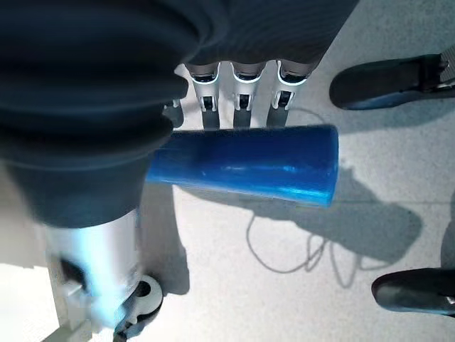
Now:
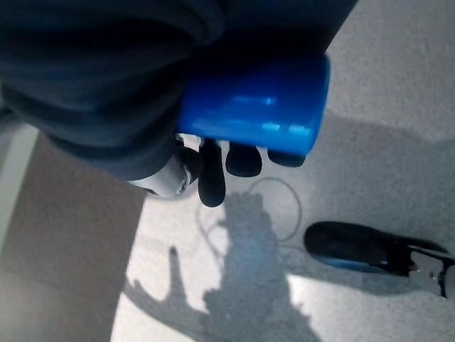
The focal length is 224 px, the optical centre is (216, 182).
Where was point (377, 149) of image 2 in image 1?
out of view
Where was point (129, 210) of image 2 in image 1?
hidden
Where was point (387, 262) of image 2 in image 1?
[417, 83]
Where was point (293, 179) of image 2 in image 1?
hidden
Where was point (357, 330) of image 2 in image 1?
[391, 162]
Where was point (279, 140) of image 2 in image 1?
moved
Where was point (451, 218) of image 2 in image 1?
out of view
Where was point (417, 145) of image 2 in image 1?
out of view
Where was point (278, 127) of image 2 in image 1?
moved
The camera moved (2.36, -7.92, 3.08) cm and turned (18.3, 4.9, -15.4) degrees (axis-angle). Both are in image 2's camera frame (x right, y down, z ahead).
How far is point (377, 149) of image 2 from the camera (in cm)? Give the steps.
Same point in image 1: out of view, so can't triangulate
Depth ≈ 45.2 cm
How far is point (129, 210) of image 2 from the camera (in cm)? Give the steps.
Same point in image 1: hidden, so can't triangulate
Depth ≈ 48.1 cm
